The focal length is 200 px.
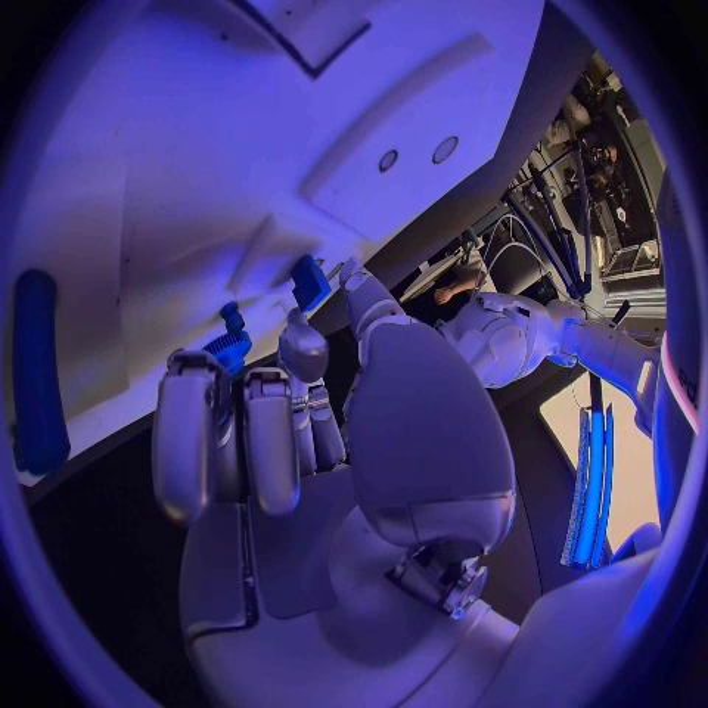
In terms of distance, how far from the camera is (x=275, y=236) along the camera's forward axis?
91 mm

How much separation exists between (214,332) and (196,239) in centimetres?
8.6

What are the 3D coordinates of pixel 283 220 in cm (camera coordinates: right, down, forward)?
(-3.2, -5.4, 8.9)

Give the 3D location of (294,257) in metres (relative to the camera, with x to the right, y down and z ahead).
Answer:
(-0.034, -0.049, 0.118)

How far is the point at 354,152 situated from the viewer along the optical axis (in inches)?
2.82

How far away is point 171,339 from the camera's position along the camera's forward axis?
0.331ft

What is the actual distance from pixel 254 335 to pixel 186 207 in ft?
0.530

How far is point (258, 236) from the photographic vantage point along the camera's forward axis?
0.090 meters

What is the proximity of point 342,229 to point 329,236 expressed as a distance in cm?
1.2

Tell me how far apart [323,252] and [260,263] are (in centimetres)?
5.2

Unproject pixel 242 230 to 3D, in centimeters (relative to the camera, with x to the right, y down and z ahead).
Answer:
(-5.0, -4.7, 8.1)

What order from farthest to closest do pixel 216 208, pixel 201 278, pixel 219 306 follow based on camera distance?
pixel 219 306 > pixel 201 278 > pixel 216 208

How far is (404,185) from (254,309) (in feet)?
0.456

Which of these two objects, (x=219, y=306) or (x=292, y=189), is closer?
(x=292, y=189)

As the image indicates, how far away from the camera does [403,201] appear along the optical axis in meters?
0.135

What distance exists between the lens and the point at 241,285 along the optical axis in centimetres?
10.5

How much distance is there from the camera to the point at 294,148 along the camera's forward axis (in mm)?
61

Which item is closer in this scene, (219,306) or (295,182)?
(295,182)

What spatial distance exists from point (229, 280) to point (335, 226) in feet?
0.240

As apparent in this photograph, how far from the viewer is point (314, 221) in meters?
0.107

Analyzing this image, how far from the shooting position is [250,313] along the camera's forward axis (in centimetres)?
15.5

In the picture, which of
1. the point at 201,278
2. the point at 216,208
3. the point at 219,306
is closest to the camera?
the point at 216,208
